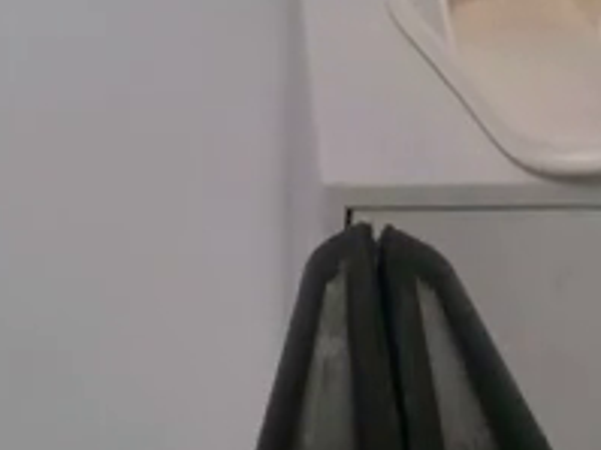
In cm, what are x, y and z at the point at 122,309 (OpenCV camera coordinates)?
(-11.5, 5.5, 62.7)

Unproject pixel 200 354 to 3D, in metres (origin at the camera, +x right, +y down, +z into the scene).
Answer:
(-0.067, 0.087, 0.648)

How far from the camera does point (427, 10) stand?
0.37 m

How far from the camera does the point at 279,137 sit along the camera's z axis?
0.56 metres

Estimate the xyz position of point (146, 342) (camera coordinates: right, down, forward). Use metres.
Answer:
(-0.102, 0.078, 0.641)

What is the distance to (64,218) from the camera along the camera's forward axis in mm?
591

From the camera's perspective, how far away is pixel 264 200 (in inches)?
23.15

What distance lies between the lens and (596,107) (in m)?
0.32

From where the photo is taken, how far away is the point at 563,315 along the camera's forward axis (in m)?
0.34

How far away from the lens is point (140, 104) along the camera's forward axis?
555 mm

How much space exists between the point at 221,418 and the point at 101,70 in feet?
0.87

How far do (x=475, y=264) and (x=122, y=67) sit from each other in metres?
0.29

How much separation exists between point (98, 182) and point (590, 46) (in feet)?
1.04

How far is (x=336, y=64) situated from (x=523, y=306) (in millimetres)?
113

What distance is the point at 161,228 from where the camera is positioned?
59.7 cm

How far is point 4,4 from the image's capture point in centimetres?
52.1
